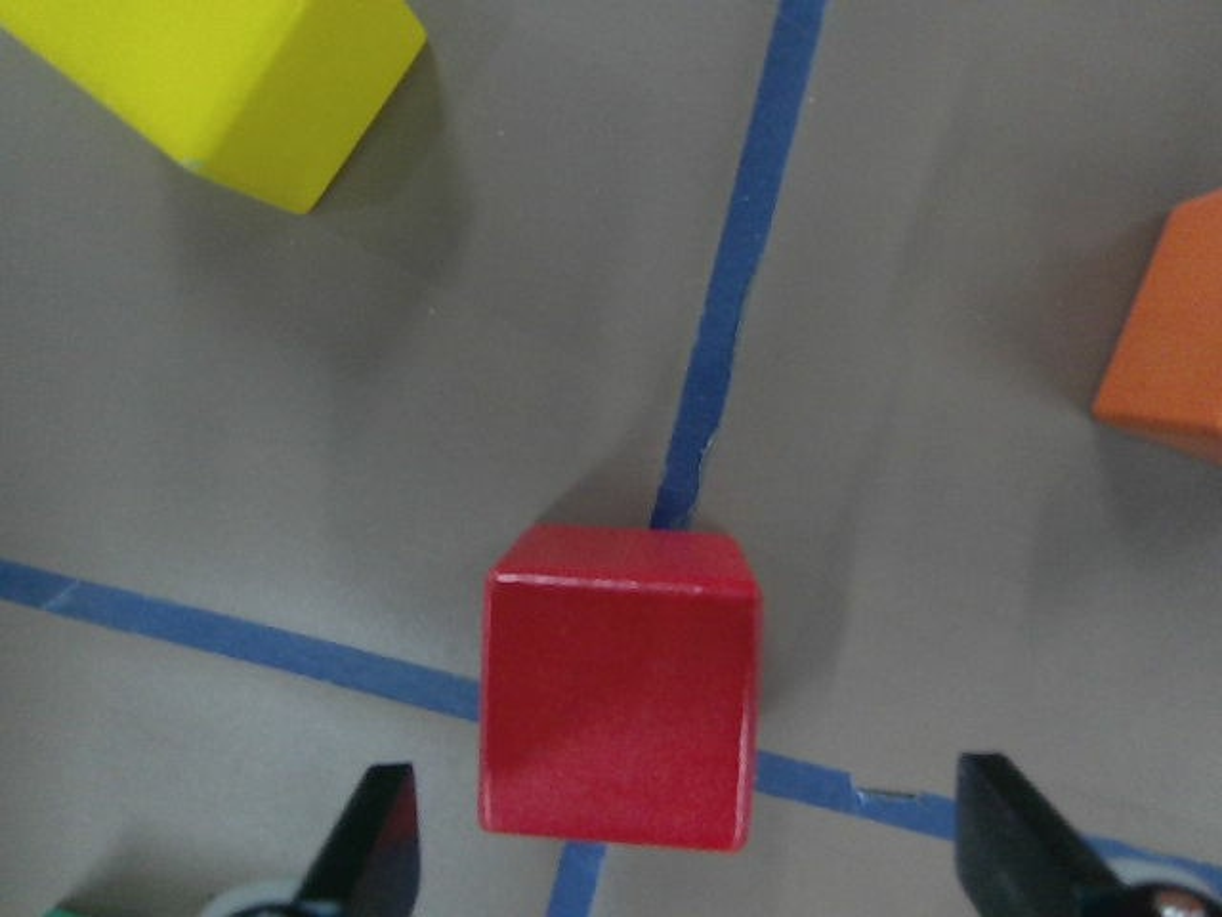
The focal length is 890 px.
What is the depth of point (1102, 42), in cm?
18.7
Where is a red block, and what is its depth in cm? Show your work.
Position in the image: (621, 631)
Opposite edges: (484, 680), (757, 693)
Size in pixels = √((757 − 484)² + (693 − 680)²) = 273 px
True size ≈ 4.8 cm
Distance = focal length × true size / size in pixels = 890 × 4.8 / 273 = 15.6 cm
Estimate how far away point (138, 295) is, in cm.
20.7
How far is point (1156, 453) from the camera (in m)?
0.194
